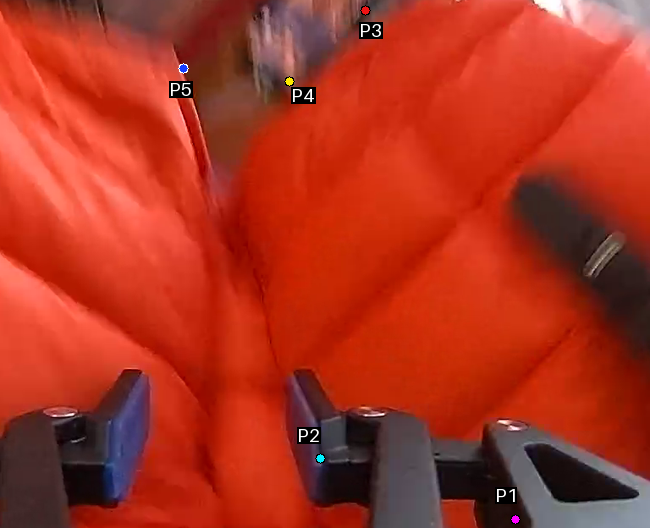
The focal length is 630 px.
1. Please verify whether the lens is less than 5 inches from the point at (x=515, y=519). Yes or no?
Yes
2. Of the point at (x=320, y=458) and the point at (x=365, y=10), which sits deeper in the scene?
The point at (x=365, y=10)
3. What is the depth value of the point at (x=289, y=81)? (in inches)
22.7 inches
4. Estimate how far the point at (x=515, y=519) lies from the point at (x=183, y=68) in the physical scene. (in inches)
19.9 inches
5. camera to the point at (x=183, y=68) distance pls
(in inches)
20.4 inches
